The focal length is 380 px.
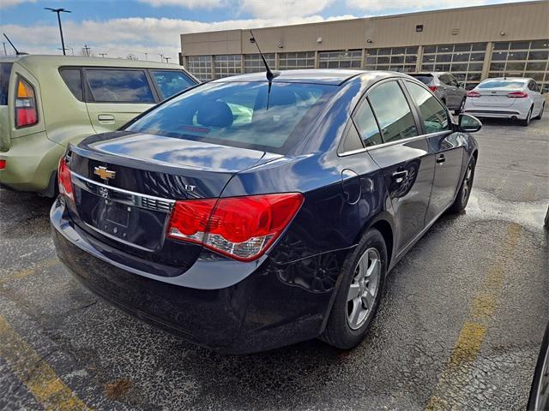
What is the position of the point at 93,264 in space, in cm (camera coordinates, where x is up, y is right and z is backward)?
(-30, -91, -189)

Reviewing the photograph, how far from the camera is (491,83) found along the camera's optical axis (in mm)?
12781

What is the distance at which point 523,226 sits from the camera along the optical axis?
4074 mm

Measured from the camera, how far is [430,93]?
3523 mm

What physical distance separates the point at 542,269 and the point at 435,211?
0.96 metres

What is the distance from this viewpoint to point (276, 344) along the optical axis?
1725 mm

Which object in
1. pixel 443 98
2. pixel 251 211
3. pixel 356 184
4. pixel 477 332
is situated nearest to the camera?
pixel 251 211

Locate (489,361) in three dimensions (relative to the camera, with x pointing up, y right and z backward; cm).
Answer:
(-87, 119, -209)

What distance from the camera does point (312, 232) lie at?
5.51 feet

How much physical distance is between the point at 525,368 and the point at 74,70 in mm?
4841

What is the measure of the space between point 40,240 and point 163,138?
2281mm

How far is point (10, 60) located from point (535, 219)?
6.05 metres

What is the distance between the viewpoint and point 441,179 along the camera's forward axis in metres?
3.26

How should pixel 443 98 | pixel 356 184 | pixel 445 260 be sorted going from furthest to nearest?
pixel 443 98, pixel 445 260, pixel 356 184

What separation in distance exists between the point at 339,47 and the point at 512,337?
31.0 meters

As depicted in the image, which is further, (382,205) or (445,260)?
(445,260)

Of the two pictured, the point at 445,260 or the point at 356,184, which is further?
the point at 445,260

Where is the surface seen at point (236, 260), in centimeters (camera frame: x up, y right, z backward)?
(-22, -15, -152)

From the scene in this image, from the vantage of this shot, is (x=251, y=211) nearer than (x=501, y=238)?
Yes

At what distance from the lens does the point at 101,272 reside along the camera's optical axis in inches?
72.9

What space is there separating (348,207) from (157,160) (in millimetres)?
939

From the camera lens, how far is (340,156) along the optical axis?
1.95m

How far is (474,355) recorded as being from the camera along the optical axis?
2131 millimetres
